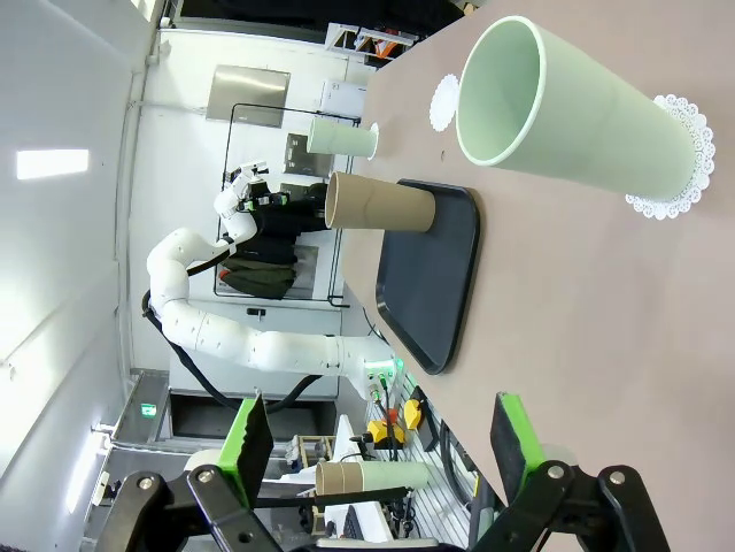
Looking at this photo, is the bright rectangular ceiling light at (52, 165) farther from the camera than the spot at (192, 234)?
yes
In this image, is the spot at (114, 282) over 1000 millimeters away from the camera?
yes
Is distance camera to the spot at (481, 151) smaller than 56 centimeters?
yes
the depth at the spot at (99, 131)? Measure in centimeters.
about 271.8 centimeters
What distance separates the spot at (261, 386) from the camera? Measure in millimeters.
about 4561 millimeters
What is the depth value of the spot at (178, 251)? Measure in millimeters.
about 1054 millimeters
